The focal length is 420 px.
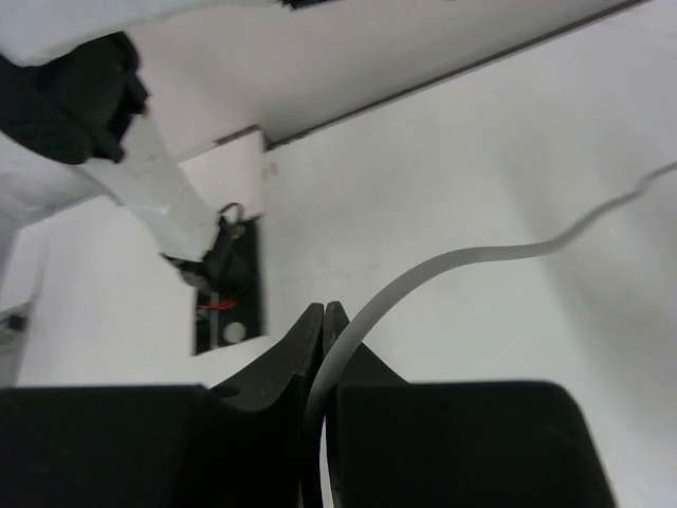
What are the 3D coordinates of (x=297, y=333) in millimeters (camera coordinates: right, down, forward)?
(-11, 20, 111)

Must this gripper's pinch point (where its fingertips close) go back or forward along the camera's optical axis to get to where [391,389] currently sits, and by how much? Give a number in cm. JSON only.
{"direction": "back", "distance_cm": 11.5}

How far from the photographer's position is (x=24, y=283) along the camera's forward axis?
2.696 ft

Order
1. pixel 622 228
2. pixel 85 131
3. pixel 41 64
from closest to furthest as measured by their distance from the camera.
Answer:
pixel 41 64, pixel 85 131, pixel 622 228

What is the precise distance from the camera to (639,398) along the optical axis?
1.268 feet

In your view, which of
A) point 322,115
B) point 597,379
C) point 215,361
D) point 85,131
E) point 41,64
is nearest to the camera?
point 41,64

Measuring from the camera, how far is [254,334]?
0.568m

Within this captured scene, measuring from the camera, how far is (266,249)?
25.01 inches

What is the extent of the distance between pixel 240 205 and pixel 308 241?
0.495 feet

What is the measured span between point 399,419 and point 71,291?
2.906 feet

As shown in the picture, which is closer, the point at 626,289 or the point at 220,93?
the point at 626,289

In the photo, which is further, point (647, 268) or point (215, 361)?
point (215, 361)

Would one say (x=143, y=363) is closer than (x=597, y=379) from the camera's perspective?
No

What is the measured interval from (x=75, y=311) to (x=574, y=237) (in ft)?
2.592

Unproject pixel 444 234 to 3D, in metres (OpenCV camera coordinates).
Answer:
(0.134, -0.029, 0.537)

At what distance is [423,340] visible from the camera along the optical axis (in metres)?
0.486

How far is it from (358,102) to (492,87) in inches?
9.80

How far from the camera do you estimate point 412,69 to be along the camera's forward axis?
0.727m

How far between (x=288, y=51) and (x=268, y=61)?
0.037 m

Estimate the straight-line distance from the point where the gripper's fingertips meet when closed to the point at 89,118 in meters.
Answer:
0.239

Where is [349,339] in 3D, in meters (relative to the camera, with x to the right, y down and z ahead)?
(0.002, 0.021, 0.107)

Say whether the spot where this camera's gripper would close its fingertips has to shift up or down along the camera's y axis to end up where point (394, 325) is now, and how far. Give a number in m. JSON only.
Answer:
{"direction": "down", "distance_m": 0.063}

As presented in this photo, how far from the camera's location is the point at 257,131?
0.763 metres

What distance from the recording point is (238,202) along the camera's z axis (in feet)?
2.280

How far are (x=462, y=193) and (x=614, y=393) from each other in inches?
11.22

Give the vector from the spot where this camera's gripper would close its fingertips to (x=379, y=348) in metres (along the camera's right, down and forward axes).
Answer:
(0.051, 0.090, 0.352)

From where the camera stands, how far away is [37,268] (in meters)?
0.827
